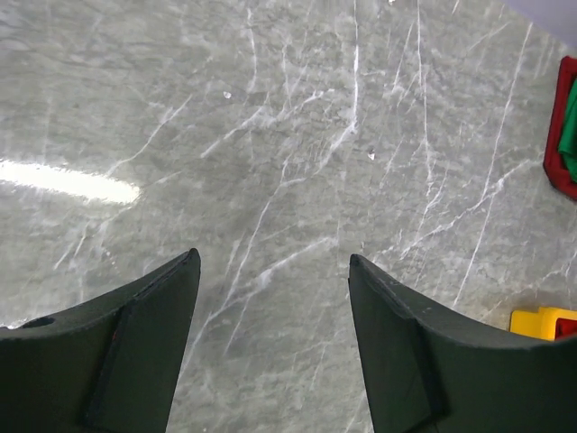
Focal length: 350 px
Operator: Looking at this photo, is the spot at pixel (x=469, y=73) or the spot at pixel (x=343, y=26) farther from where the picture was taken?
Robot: the spot at pixel (x=469, y=73)
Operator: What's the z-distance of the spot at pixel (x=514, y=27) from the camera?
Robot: ~53.0 cm
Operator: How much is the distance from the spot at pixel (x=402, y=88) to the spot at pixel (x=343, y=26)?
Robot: ~10.3 cm
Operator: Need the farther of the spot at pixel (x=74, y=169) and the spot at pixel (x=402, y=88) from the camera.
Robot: the spot at pixel (x=402, y=88)
